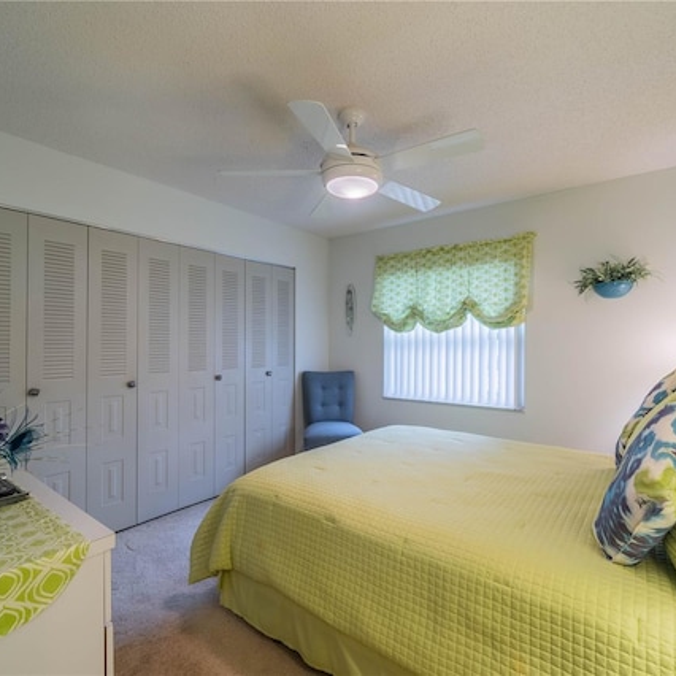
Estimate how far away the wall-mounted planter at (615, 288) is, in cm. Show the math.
Edge pixels: (591, 288), (634, 284)
Real span ≈ 30.6 cm
Apparent span = √((634 − 591)² + (288 − 284)²) = 43 px
Focal length ≈ 380 px
Depth = focal length × real span ÷ apparent span = 380 × 30.6 ÷ 43 = 270.4 cm
